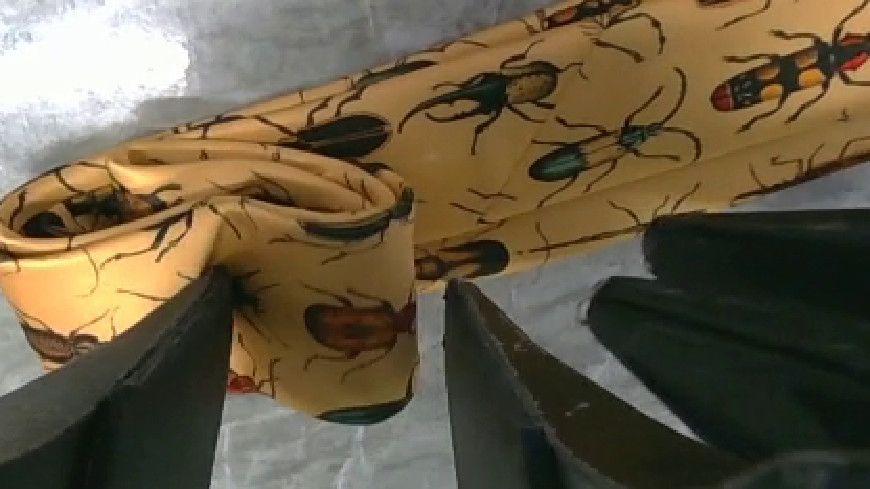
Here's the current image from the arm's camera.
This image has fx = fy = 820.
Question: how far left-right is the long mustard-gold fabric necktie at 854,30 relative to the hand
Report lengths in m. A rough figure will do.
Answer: 0.09m right

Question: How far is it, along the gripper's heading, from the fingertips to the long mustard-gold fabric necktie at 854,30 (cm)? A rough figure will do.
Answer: 4cm

